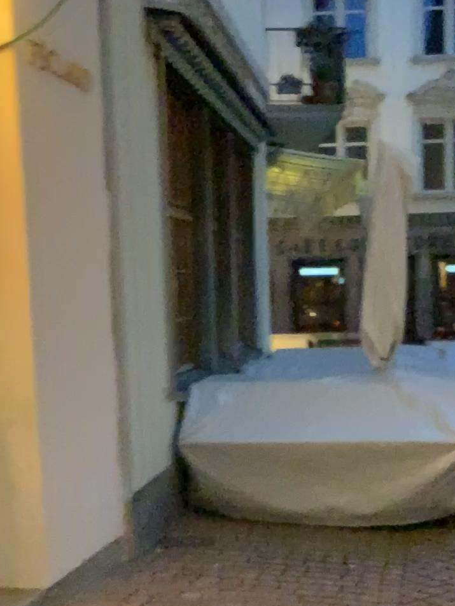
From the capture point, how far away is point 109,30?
505cm

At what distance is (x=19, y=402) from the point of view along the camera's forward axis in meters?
4.37

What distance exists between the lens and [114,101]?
5089 millimetres

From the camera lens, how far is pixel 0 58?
4347mm
